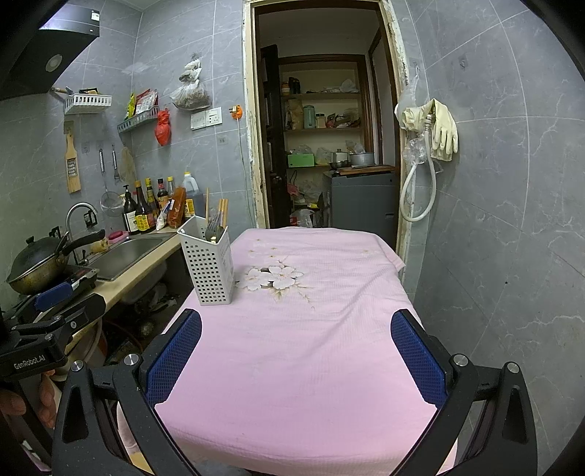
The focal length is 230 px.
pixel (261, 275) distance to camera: 54.1 cm
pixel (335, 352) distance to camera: 31.2 cm
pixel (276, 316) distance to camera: 40.4 cm
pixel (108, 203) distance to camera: 85.4 cm
